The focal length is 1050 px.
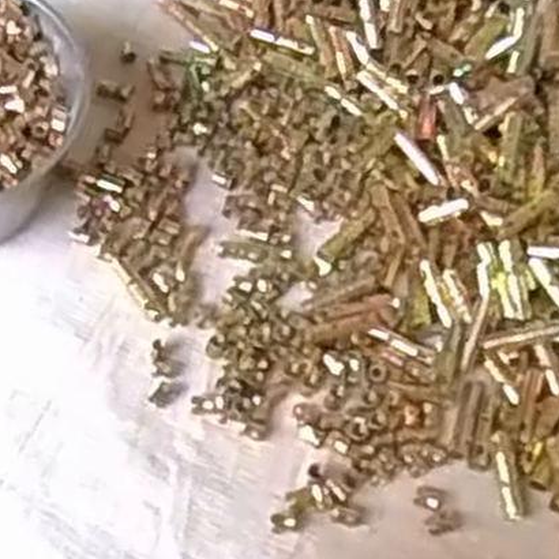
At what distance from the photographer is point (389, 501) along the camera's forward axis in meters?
0.491

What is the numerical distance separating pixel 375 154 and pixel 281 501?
8.03 inches

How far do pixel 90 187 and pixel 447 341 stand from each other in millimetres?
201

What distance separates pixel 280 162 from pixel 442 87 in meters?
0.106

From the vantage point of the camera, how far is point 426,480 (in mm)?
499

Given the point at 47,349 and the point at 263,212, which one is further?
the point at 263,212

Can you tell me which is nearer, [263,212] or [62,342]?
[62,342]

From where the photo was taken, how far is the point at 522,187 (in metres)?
0.569

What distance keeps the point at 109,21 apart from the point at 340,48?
0.462 ft

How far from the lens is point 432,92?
60.7cm

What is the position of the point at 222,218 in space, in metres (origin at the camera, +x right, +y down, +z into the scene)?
(-0.030, -0.033, 0.563)

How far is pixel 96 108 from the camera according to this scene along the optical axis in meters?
0.590

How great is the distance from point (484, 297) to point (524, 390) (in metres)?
0.049

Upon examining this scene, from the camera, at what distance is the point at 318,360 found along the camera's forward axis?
51.8 centimetres

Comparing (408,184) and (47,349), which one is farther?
(408,184)

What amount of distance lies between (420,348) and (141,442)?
0.478ft

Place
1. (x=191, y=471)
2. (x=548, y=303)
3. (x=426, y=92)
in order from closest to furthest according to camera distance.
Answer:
(x=191, y=471)
(x=548, y=303)
(x=426, y=92)

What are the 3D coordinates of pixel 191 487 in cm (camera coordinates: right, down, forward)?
(-4.0, 9.3, 48.0)

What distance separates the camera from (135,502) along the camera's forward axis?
0.474 meters

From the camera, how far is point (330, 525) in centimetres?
48.2

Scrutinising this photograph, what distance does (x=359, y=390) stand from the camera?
0.512 metres

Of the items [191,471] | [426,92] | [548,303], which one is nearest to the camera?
[191,471]

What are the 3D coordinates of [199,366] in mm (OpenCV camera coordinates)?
(-39, 42, 514)
